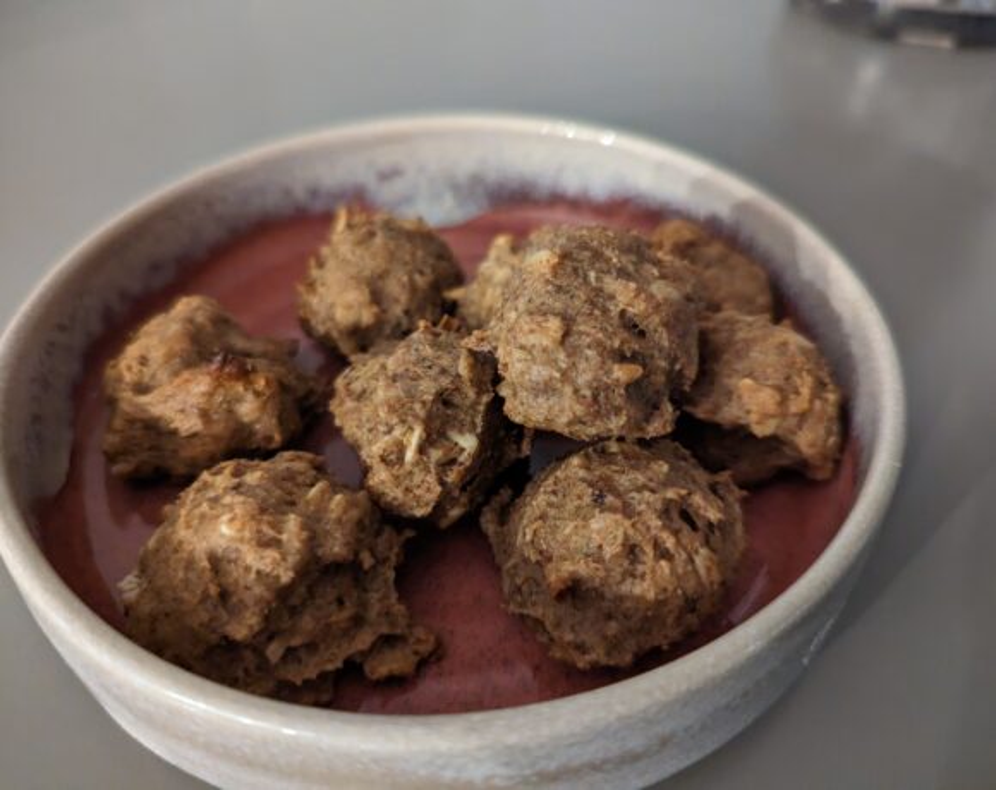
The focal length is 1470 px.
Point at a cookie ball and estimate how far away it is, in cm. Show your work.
Position in the image: (272, 583)
Endpoints: (141, 559), (430, 634)
Apparent span = √((430 - 141)² + (634 - 559)²) = 299 px
Actual span ≈ 4.7 cm
Depth = focal length · actual span / apparent span = 1470 · 4.7 / 299 = 23.1 cm
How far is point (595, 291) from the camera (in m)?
0.238
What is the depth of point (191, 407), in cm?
25.3
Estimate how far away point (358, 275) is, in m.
0.273
